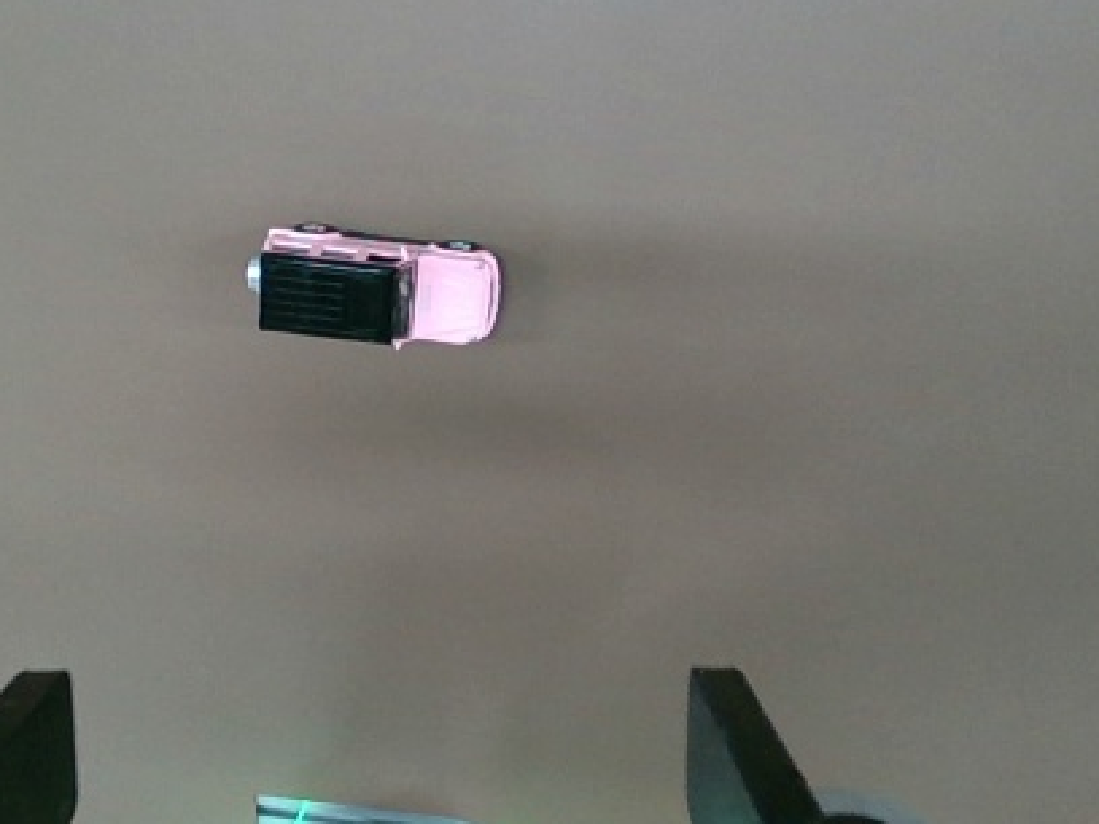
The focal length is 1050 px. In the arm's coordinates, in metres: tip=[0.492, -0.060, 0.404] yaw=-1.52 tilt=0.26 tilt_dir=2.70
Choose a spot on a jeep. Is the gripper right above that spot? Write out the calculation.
Jeep: at (373, 297)
Going straight down, the gripper lands at: (526, 170)
Error right in the image ≈ -0.074 m
Error up in the image ≈ -0.054 m
Image right, in the arm's axes = (cos(yaw), sin(yaw)) = (cos(-1.52), sin(-1.52)) = (0.051, -0.999)
Image up, in the arm's axes = (-sin(yaw), cos(yaw)) = (0.999, 0.051)
Move = error right × image right + error up × image up = -0.074 × (0.051, -0.999) + (-0.054) × (0.999, 0.051) = (-0.058, 0.071) m
Goal = tip + move = (0.492, -0.060) + (-0.058, 0.071) = (0.434, 0.011) m
Distance to move = √((-0.058)² + 0.071²) = 0.092 m
Lined up (within 0.02 m)? 0.092 ≥ 0.02, so no
